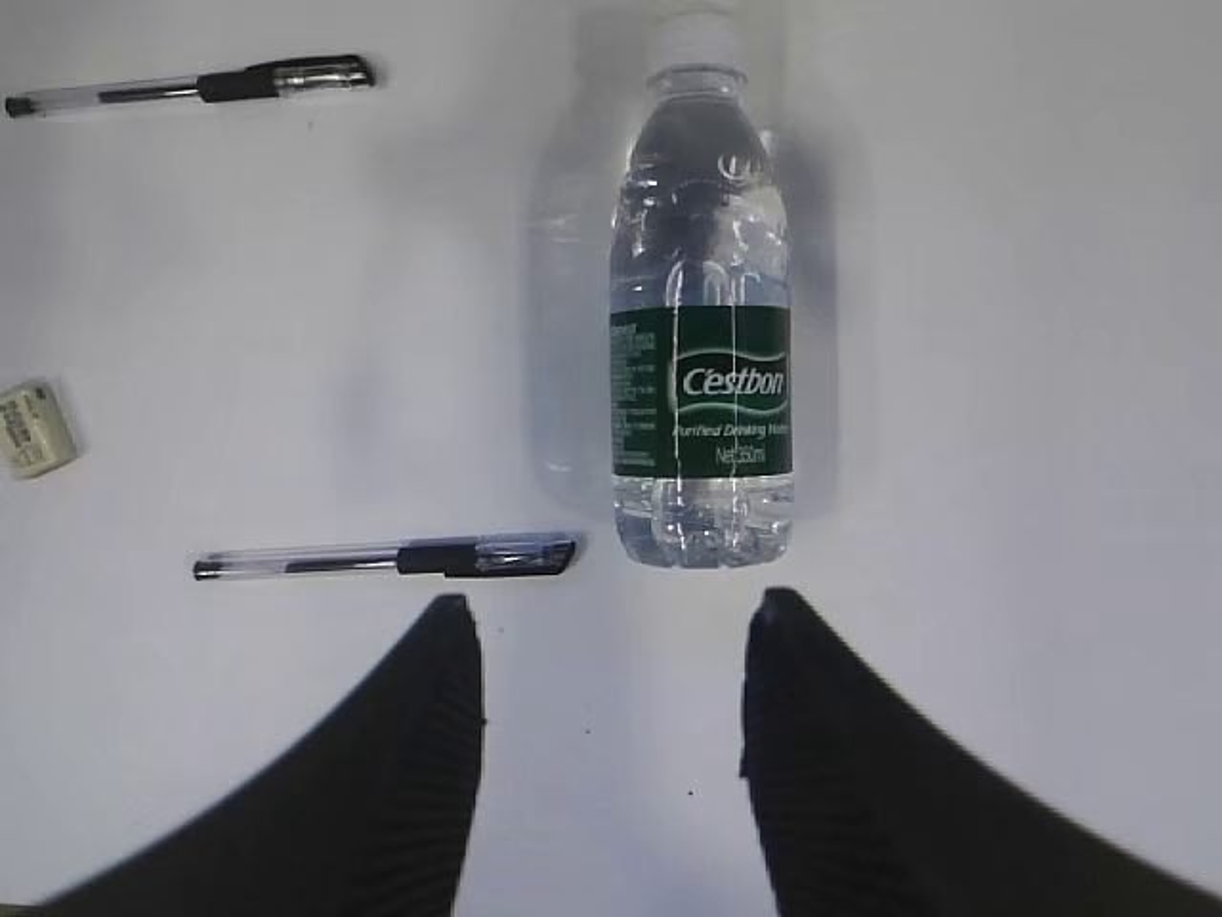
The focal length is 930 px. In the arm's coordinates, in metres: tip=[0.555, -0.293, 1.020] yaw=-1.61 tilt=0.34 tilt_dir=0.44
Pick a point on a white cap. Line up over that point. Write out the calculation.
White cap: pixel (694, 33)
Spot straight below the gripper: (681, 435)
Offset right in the picture: about 0.001 m
Offset up in the picture: about 0.124 m
Picture right, in the arm's axes = (cos(yaw), sin(yaw)) = (cos(-1.61), sin(-1.61)) = (-0.039, -0.999)
Picture up, in the arm's axes = (-sin(yaw), cos(yaw)) = (0.999, -0.039)
Move = offset right * picture right + offset up * picture up = 0.001 * (-0.039, -0.999) + 0.124 * (0.999, -0.039) = (0.124, -0.006) m
New position = tip + move = (0.555, -0.293) + (0.124, -0.006) = (0.679, -0.299) m
Distance to move = sqrt(0.124^2 + (-0.006)^2) = 0.124 m
Lined up before moving (within 0.02 m)? 0.124 >= 0.02, so no
